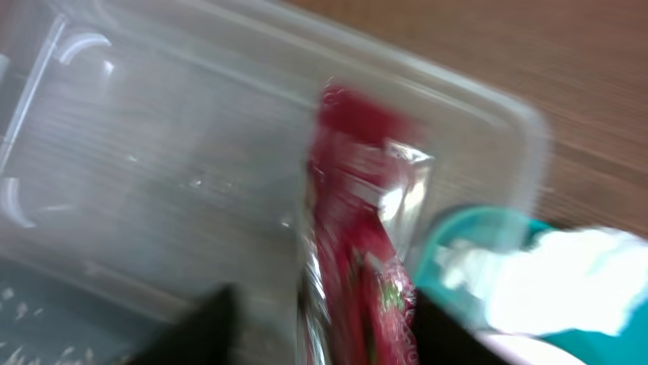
> Which way, and how far, should the hand shift sideways to be centered on the white tissue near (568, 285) (metres)?
right: 0.158 m
> The white tissue — depth (metres)?
0.211 m
